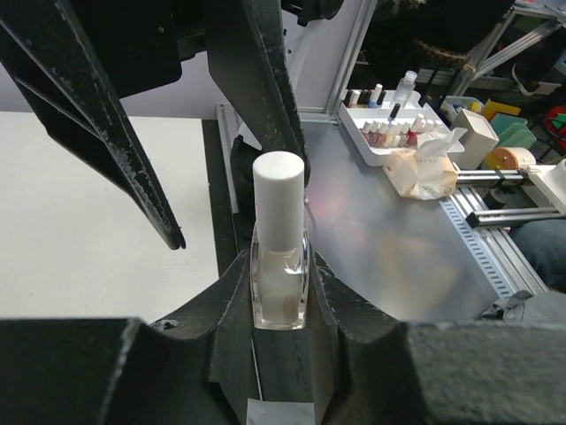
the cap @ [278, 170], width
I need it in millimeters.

15

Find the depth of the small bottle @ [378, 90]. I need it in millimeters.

886

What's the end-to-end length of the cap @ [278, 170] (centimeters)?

3.3

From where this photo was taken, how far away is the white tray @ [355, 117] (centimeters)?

89.5

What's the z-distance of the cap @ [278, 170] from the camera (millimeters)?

101

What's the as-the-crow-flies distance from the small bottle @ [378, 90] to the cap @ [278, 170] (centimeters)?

87.8

